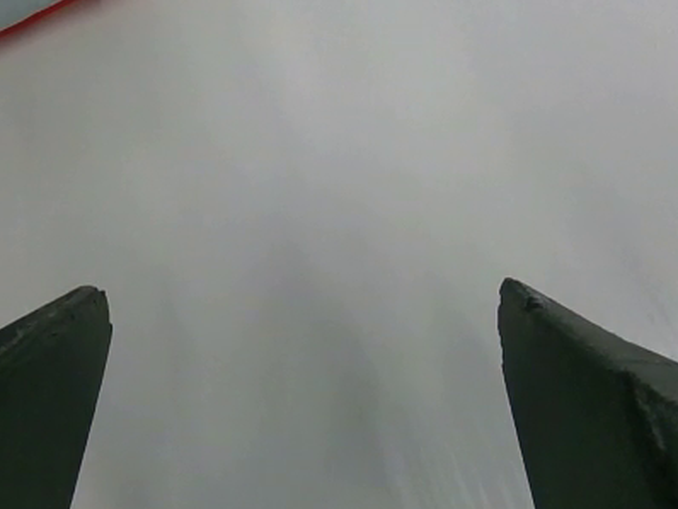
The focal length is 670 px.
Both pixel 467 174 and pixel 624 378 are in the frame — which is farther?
pixel 467 174

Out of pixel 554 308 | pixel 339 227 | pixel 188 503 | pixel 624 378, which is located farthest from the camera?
pixel 339 227

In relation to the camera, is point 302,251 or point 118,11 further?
point 118,11

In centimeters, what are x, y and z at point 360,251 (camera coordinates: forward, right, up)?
(23.4, 0.7, 0.1)

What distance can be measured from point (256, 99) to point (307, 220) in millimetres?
56

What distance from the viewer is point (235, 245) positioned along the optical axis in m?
0.238

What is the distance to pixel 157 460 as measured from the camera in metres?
0.216

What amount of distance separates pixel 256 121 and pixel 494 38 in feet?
0.321

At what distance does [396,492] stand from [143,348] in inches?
3.78

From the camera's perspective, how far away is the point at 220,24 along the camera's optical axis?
0.271 m

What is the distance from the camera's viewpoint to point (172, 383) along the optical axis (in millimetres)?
224

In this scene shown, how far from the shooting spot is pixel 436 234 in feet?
0.766

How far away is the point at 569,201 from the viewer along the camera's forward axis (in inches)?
9.18

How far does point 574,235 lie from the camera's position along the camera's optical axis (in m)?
0.229

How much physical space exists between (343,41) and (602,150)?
4.17 inches

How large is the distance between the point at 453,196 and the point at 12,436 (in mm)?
172

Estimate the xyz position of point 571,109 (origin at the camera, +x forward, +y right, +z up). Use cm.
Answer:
(24.4, 8.4, 5.3)

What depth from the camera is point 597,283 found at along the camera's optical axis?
8.80 inches

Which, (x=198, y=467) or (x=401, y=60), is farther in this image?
(x=401, y=60)

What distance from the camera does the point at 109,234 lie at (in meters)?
0.244

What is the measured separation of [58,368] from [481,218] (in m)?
0.157

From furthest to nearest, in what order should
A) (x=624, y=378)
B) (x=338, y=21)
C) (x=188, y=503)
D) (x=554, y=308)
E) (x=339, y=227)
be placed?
(x=338, y=21) → (x=339, y=227) → (x=188, y=503) → (x=554, y=308) → (x=624, y=378)

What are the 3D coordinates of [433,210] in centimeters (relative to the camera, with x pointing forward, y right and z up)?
(23.6, 3.3, 1.6)
